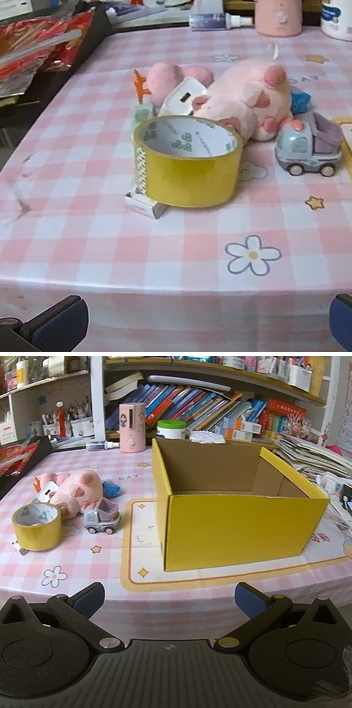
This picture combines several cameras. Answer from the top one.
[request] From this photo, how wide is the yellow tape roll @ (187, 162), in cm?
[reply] 8.3 cm
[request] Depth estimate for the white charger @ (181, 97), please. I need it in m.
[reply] 0.360 m
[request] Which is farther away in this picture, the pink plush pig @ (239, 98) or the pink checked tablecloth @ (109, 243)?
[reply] The pink plush pig
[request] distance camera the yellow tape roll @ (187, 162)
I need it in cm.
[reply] 27.9 cm
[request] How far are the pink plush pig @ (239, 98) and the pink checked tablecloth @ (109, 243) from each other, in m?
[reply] 0.177 m
